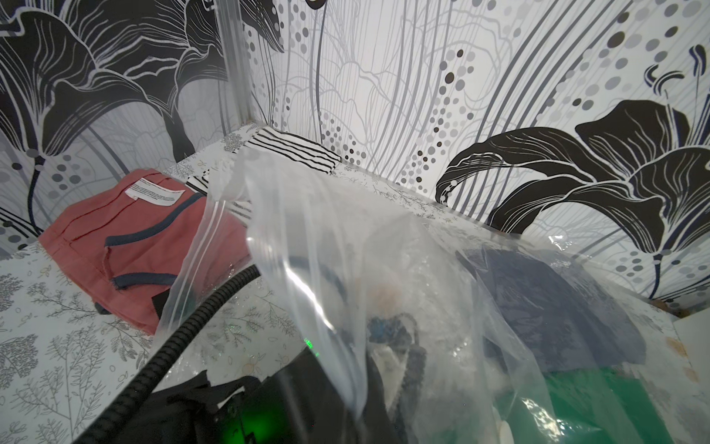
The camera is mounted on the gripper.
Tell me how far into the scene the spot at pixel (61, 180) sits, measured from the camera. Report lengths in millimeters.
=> 400
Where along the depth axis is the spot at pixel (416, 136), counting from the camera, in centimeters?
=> 50.7
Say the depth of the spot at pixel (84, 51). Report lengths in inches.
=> 14.3
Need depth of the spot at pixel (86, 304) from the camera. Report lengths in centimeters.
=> 31.1
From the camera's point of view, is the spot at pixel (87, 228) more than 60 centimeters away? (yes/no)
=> no
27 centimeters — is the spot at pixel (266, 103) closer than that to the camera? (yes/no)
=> no
